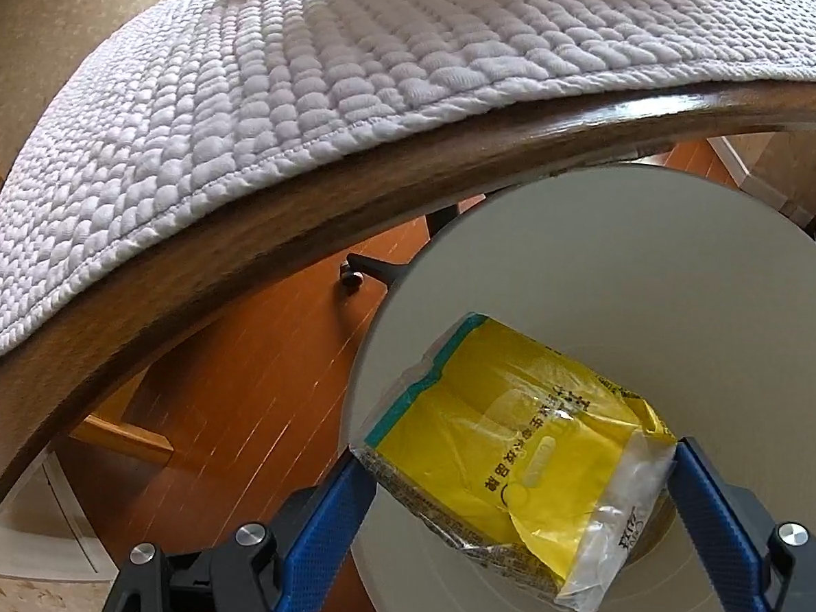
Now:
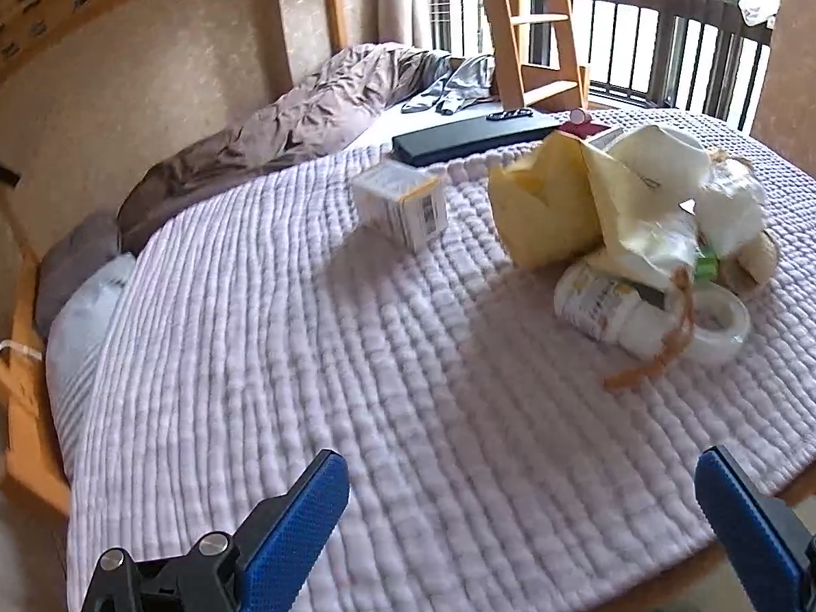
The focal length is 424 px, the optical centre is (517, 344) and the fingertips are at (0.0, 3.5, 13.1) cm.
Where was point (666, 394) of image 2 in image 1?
out of view
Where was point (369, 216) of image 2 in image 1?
out of view
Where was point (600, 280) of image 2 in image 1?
out of view
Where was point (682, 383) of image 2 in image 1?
out of view
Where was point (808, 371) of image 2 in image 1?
[753, 27]
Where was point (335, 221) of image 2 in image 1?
out of view
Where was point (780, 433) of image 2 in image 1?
[711, 42]
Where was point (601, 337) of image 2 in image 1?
out of view
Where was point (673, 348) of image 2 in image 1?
out of view
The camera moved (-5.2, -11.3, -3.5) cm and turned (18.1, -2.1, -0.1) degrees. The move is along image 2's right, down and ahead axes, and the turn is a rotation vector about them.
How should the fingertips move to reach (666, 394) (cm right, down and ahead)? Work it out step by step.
Same point in image 1: out of view, so can't triangulate
Estimated depth ≈ 18.9 cm
Right of the camera ≈ 7.0 cm
Down from the camera ≈ 2.4 cm
Offset = (right, down, depth) - fingertips = (7.0, 2.4, 18.9) - (0.0, 3.5, 13.1) = (7.0, -1.1, 5.8) cm
Between the fingers? no
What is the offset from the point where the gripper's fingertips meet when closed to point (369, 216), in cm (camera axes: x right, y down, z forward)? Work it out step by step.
Same point in image 1: out of view, so can't triangulate
Estimated depth ≈ 26.0 cm
Right of the camera ≈ -9.8 cm
Down from the camera ≈ -8.5 cm
Offset = (right, down, depth) - fingertips = (-9.8, -8.5, 26.0) - (0.0, 3.5, 13.1) = (-9.8, -12.0, 12.9) cm
Between the fingers? no
